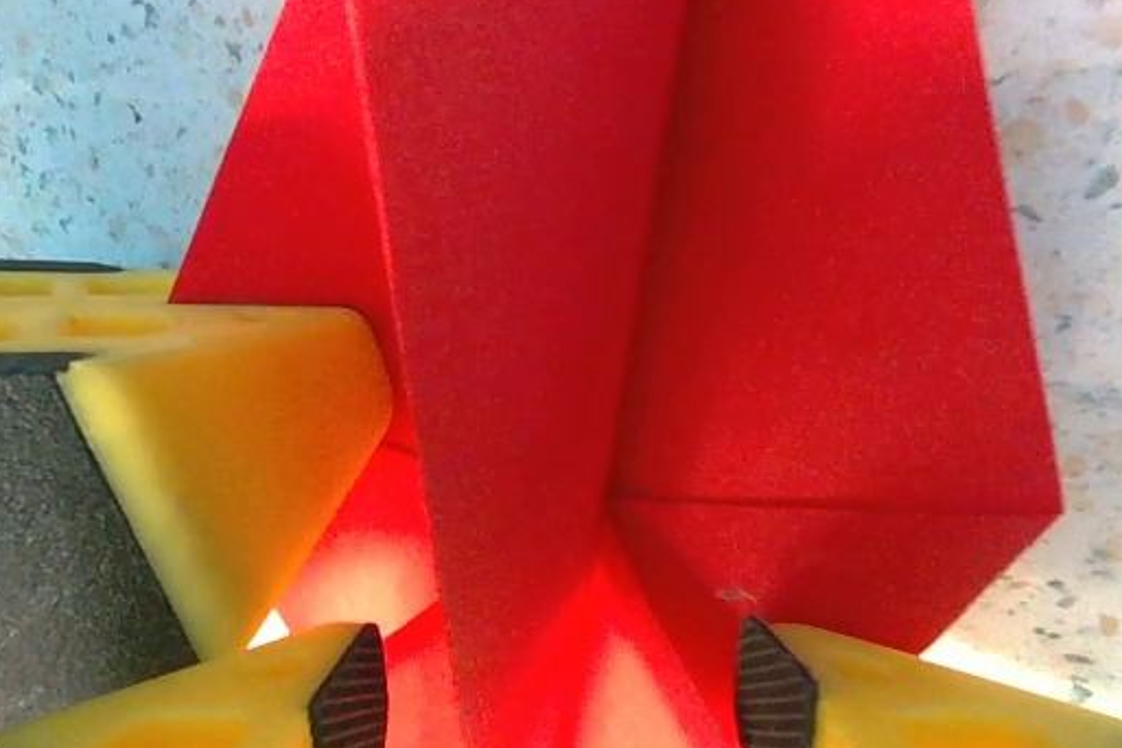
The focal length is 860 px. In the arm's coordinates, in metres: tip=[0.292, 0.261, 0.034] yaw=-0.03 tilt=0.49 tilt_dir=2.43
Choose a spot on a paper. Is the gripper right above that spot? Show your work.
Paper: pixel (569, 143)
Where the gripper would land: (604, 611)
Error right in the image ~ 0.001 m
Error up in the image ~ 0.055 m
Image right, in the arm's axes = (cos(yaw), sin(yaw)) = (cos(-0.03), sin(-0.03)) = (1.000, -0.030)
Image up, in the arm's axes = (-sin(yaw), cos(yaw)) = (0.030, 1.000)
Move = error right * image right + error up * image up = 0.001 * (1.000, -0.030) + 0.055 * (0.030, 1.000) = (0.003, 0.055) m
New position = tip + move = (0.292, 0.261) + (0.003, 0.055) = (0.295, 0.316) m
Length of the move = sqrt(0.003**2 + 0.055**2) = 0.055 m
Lined up (within 0.02 m)? 0.055 >= 0.02, so no
